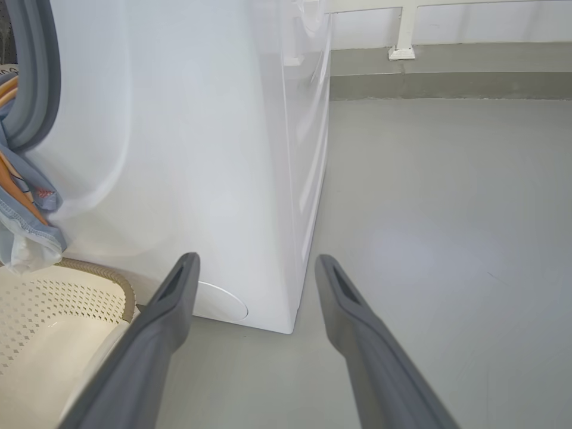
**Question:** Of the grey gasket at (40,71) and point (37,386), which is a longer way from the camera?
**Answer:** Point (37,386)

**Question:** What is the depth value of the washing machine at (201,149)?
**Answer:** About 18 centimetres

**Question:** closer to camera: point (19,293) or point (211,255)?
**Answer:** Point (211,255)

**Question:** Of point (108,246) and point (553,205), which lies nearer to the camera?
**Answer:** Point (108,246)

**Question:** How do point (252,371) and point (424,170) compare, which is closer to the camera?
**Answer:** Point (252,371)

